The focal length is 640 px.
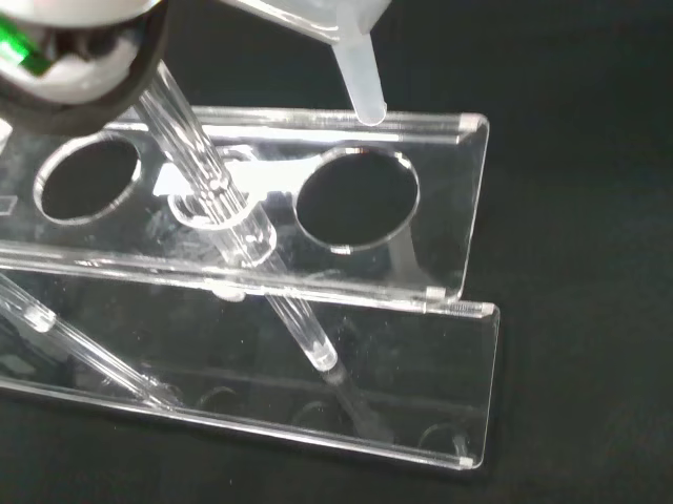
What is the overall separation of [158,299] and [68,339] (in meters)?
0.07

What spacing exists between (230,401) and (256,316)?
0.187 feet

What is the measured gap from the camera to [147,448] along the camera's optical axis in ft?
1.28

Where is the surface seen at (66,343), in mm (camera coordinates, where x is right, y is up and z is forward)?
(-187, -63, 444)

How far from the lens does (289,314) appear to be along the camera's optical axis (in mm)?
325

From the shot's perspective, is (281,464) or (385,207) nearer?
(385,207)

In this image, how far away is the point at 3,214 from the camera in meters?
0.27

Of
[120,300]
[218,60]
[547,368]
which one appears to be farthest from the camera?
[218,60]

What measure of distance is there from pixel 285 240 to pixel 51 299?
31.2 centimetres

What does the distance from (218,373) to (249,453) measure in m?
0.06

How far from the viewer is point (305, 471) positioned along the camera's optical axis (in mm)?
360

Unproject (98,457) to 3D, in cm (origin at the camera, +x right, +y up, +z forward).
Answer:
(-14.7, -12.5, 39.6)

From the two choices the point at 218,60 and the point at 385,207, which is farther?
the point at 218,60

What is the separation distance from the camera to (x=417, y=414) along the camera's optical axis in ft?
1.18

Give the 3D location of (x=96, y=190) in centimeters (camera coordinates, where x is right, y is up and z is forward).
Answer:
(-10.0, 2.6, 26.6)

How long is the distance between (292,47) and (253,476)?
356 millimetres

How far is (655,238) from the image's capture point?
1.259ft

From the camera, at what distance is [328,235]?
219 millimetres

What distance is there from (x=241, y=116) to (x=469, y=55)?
30.5 cm

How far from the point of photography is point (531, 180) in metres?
0.42

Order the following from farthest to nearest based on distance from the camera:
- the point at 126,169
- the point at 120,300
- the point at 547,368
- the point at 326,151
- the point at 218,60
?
the point at 218,60 → the point at 120,300 → the point at 547,368 → the point at 126,169 → the point at 326,151

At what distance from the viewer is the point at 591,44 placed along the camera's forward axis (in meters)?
0.47
